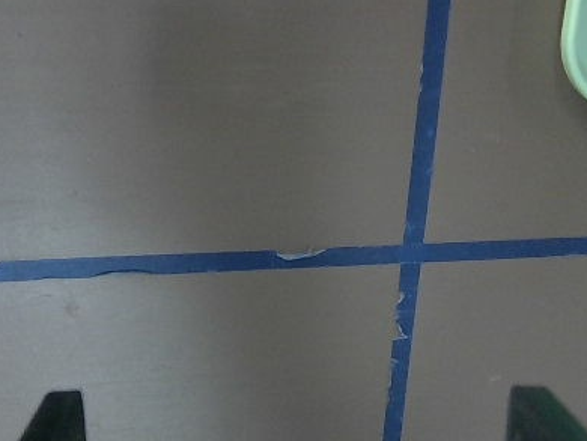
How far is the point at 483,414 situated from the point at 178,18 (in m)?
0.253

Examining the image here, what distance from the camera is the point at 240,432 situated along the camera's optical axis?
35.3 cm

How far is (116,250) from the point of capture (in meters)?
0.308

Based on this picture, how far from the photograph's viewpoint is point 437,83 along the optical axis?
1.005ft

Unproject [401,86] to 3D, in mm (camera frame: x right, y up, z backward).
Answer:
(45, 57, -304)

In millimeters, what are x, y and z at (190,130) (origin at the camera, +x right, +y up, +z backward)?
(-43, 38, -295)

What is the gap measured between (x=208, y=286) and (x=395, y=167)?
0.100m

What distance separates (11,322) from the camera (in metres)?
0.312

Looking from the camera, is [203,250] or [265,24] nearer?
[265,24]

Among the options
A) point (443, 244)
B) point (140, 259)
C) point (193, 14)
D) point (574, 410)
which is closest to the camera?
point (193, 14)

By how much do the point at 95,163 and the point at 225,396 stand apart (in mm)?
132

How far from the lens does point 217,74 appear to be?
0.288 meters

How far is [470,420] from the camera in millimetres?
376

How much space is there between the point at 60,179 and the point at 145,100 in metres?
0.050

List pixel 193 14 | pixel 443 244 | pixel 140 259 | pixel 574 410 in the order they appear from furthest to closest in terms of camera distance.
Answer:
pixel 574 410 → pixel 443 244 → pixel 140 259 → pixel 193 14

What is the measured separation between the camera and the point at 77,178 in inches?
11.56

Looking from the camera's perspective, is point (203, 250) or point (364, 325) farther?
point (364, 325)

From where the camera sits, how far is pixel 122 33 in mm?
276

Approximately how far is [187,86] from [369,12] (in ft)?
0.262

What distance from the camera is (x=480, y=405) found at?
1.228 feet

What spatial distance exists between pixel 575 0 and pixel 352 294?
156 millimetres

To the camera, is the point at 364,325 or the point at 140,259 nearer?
the point at 140,259

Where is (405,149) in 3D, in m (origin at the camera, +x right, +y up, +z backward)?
(0.049, 0.031, -0.315)
